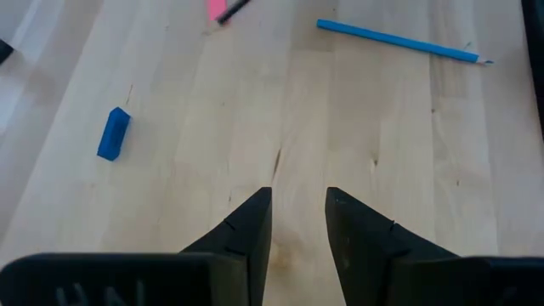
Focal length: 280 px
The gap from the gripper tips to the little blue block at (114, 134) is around 224 mm.
